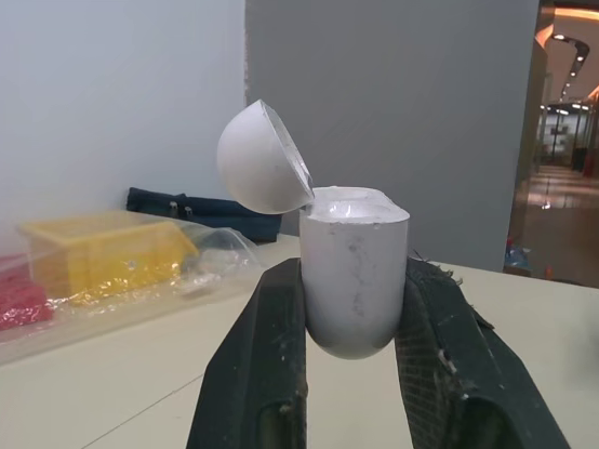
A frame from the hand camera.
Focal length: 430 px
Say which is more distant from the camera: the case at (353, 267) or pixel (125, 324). Farther: pixel (125, 324)
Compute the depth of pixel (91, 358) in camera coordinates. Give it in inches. I'd estimate 13.9 inches.
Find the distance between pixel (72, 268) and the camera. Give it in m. That's 0.448 metres.
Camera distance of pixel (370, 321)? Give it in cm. Approximately 7.8 centimetres.
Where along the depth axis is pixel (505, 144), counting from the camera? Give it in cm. Its depth is about 84.9 centimetres.
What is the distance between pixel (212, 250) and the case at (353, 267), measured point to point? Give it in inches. About 19.4 inches apart.
